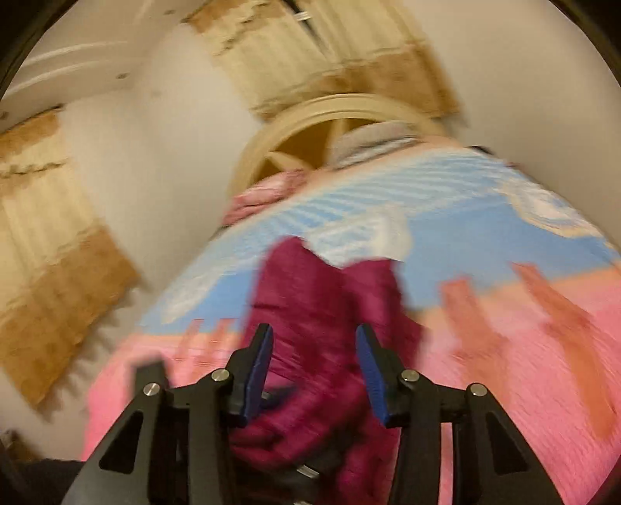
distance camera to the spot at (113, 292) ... 1.32 metres
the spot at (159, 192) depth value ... 1.92 metres
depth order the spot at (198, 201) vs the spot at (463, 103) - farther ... The spot at (198, 201)
